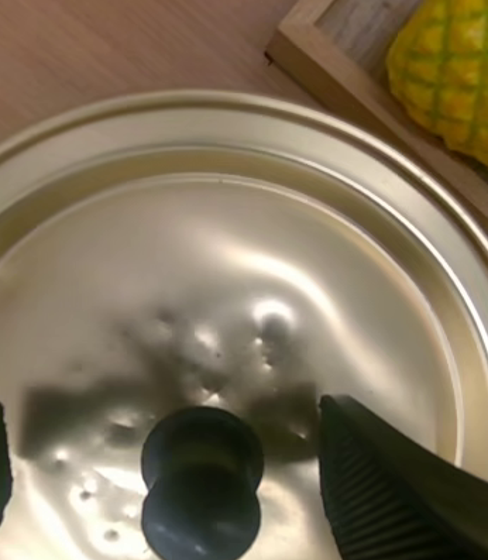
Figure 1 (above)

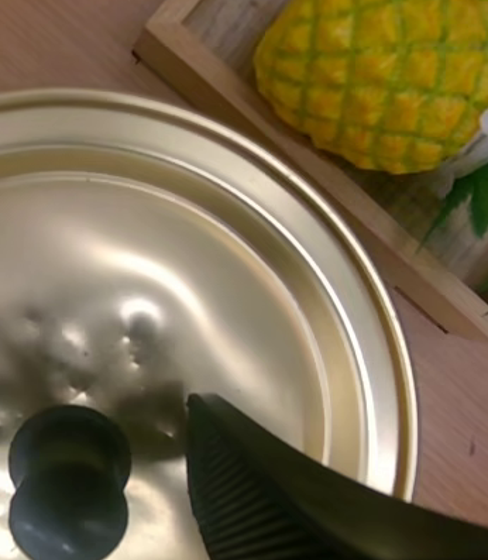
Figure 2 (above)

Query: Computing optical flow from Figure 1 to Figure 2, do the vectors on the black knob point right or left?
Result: left
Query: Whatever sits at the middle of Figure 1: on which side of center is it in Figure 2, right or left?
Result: left
